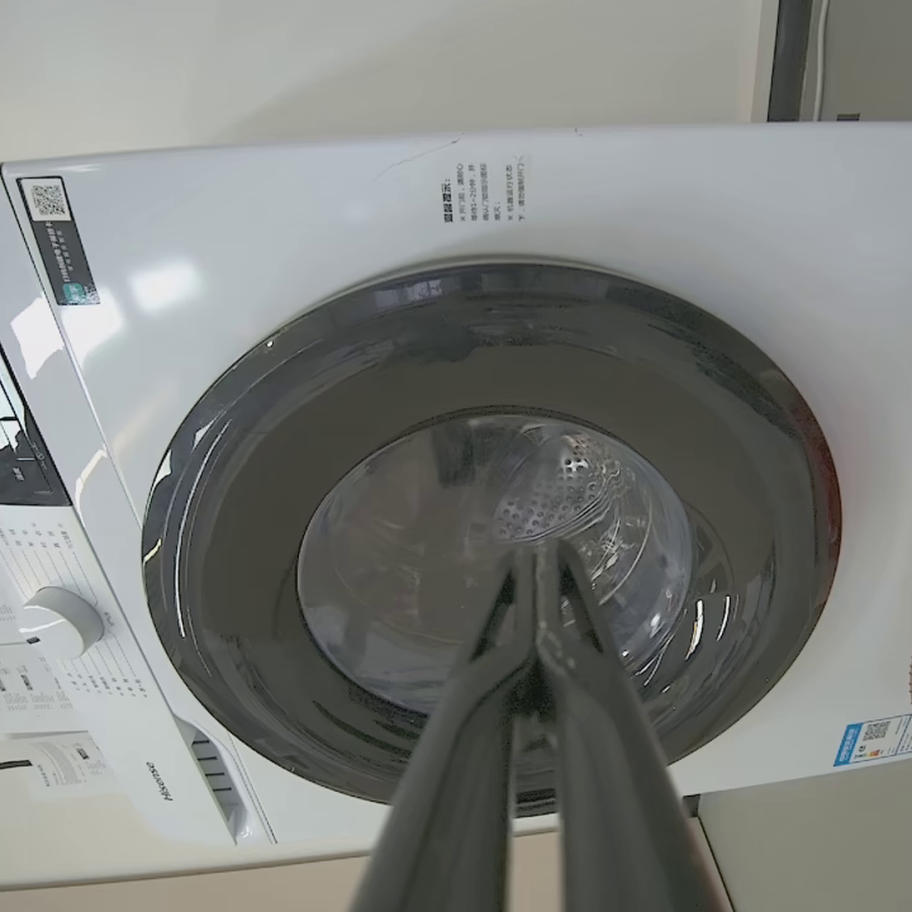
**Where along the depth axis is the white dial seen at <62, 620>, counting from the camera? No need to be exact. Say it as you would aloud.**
Forty-six centimetres

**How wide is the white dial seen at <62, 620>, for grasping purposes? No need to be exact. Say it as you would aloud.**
Six centimetres

